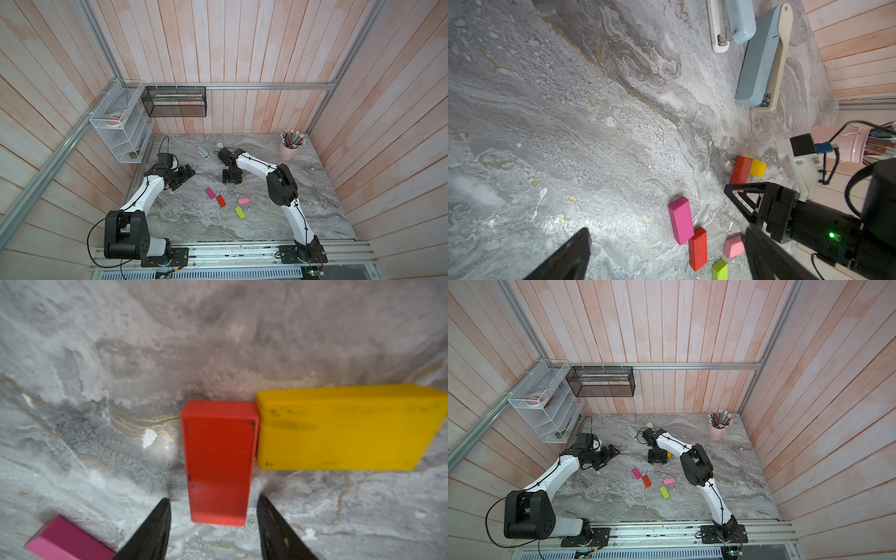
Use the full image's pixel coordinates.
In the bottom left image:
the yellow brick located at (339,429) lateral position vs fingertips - Right by 43 millimeters
